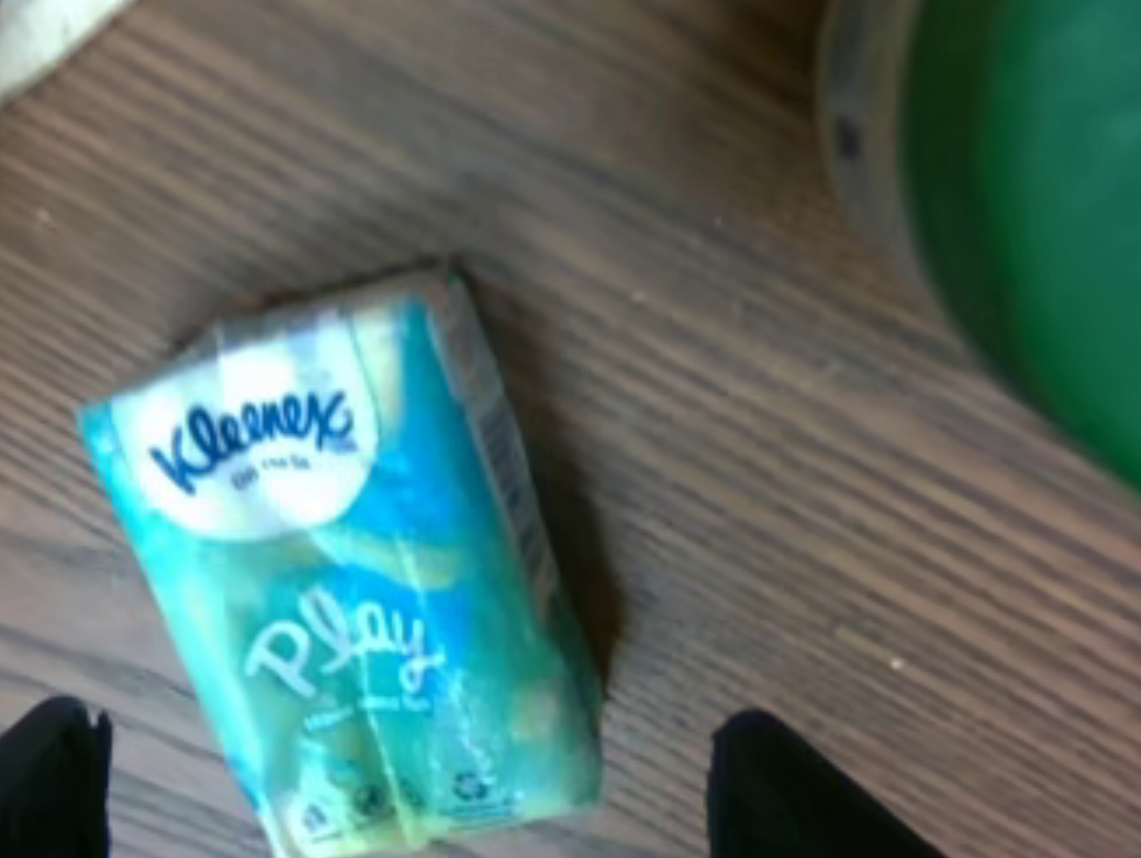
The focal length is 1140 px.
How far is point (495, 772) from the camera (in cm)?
15.1
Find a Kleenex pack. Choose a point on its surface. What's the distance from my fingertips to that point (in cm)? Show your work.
Where the fingertips would meet: pixel (436, 766), depth ≈ 9.5 cm
Kleenex pack: pixel (313, 460), depth ≈ 14.6 cm
Ahead = object depth − fingertip depth = 14.6 − 9.5 = 5.1 cm
Right of the fingertips ≈ -1.6 cm
Down from the fingertips ≈ -2.0 cm
Total distance = √(ahead² + right² + down²) = √(5.1² + (-1.6)² + (-2.0)²) = 5.7 cm
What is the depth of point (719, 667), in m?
0.170
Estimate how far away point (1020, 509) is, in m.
0.155
